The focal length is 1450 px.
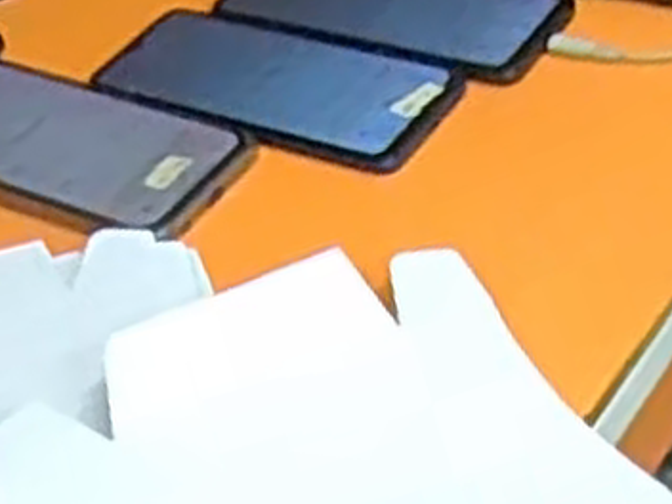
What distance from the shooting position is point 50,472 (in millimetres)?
467

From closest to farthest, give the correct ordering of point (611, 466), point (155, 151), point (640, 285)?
point (611, 466), point (640, 285), point (155, 151)

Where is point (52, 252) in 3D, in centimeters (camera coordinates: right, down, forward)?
(-11.2, 0.0, 57.2)

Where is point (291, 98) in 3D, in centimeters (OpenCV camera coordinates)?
(-2.0, -6.8, 64.2)

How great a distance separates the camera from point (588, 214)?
0.576 m

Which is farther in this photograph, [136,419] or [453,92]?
[453,92]

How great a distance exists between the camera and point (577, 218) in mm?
575

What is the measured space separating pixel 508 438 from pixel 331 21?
0.282m

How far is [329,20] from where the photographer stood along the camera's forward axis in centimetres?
69.2

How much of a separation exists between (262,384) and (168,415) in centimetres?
3.3

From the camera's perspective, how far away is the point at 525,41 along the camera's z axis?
2.164 ft

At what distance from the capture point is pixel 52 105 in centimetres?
65.5

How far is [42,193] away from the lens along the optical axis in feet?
1.984

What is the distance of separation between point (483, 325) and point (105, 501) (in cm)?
14.4

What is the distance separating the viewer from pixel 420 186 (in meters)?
0.602

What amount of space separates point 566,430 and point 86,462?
15.6cm

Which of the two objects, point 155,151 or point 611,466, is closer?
point 611,466

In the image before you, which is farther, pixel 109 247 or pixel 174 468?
pixel 109 247

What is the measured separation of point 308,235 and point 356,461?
0.138m

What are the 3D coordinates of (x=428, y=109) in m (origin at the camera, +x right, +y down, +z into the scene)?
(0.040, -0.062, 0.627)

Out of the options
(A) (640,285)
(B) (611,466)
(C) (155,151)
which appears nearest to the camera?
(B) (611,466)

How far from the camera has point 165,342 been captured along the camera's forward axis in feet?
1.615

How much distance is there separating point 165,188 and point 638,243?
0.194 meters
